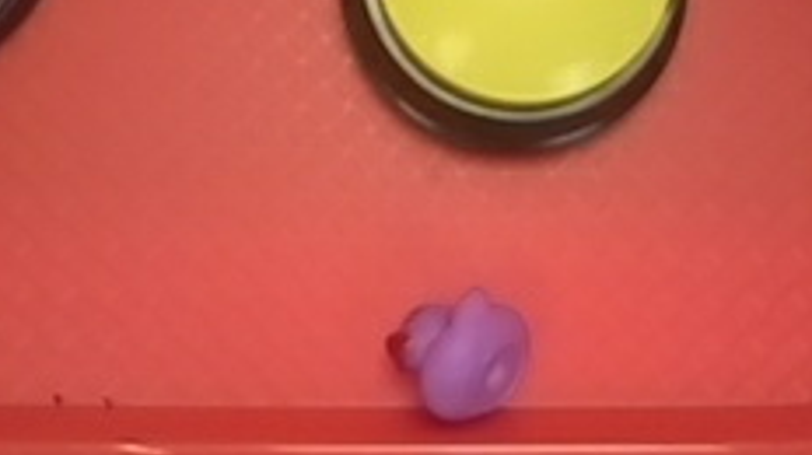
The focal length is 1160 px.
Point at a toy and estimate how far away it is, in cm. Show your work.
Pixel: (467, 351)
Edge pixels: (413, 382), (526, 325)
Size in pixels = √((526 − 413)² + (382 − 325)²) = 127 px
Physical size ≈ 3.0 cm
Distance = focal length × physical size ÷ size in pixels = 1160 × 3.0 ÷ 127 = 27.4 cm
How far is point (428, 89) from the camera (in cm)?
27.1
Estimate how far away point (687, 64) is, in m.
0.29
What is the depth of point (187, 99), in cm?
29.0
